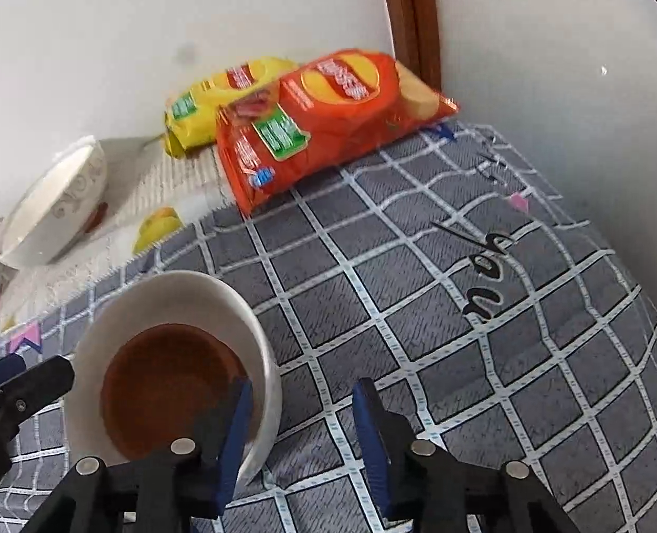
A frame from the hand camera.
<question>Tell me which of the grey checked cloth @ [452, 314] and the brown dish @ [169, 392] sits nearer to the lens.
1. the brown dish
2. the grey checked cloth</question>
<answer>1</answer>
<question>Tell me which of the white bowl @ [211, 293] and point [382, 210] sits nearer to the lens.
1. point [382, 210]
2. the white bowl @ [211, 293]</question>
<answer>2</answer>
<question>Tell me which of point [380, 192] and point [310, 265] sits nearer to the lens.
1. point [380, 192]
2. point [310, 265]</question>
<answer>2</answer>
